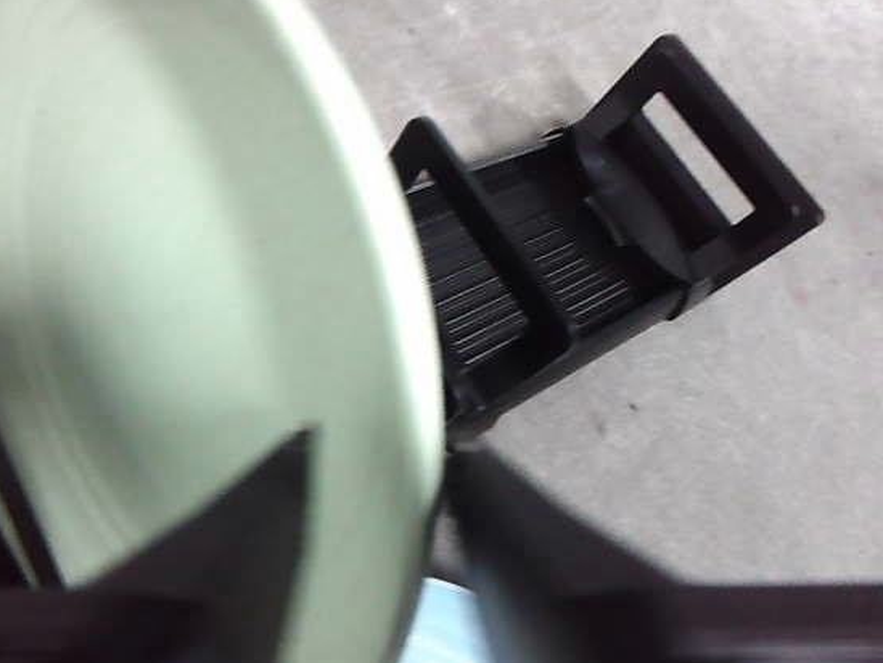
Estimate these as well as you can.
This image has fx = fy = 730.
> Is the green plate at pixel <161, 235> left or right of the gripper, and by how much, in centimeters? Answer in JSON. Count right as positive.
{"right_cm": -5.5}
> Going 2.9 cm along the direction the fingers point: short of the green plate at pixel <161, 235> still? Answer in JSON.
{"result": true}
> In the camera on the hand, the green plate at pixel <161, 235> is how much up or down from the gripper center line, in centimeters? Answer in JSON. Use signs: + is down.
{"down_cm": -2.3}
